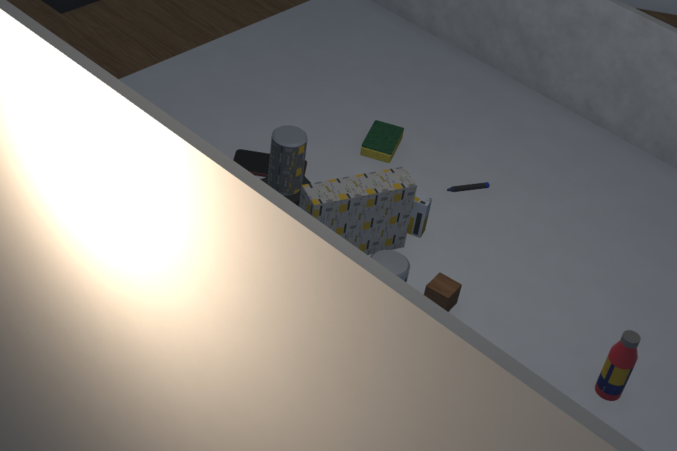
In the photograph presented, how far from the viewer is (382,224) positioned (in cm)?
195.4

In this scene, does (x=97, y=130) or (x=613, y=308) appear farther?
(x=613, y=308)

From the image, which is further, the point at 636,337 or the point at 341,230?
the point at 341,230

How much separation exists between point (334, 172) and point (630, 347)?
2.471ft

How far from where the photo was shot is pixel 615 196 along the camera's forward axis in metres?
2.234

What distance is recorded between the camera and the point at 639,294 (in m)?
2.001

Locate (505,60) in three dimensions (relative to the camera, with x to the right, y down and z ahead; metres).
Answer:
(0.412, -0.409, 2.543)

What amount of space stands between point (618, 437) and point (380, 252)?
87.0cm

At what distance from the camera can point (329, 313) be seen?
123.2 centimetres

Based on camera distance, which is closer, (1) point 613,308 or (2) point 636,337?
(2) point 636,337

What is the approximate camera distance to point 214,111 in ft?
7.538

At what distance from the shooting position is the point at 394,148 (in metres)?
2.228

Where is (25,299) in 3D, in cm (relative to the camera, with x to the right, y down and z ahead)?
(-57.4, 13.6, 188.3)

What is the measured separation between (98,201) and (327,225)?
50.3 cm

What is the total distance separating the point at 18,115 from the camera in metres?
1.579

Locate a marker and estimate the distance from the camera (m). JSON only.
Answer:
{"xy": [468, 187], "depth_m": 2.180}

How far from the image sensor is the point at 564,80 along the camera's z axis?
2.447m

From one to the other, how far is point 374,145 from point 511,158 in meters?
0.319

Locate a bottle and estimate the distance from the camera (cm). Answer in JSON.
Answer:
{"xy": [618, 366], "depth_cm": 173.0}
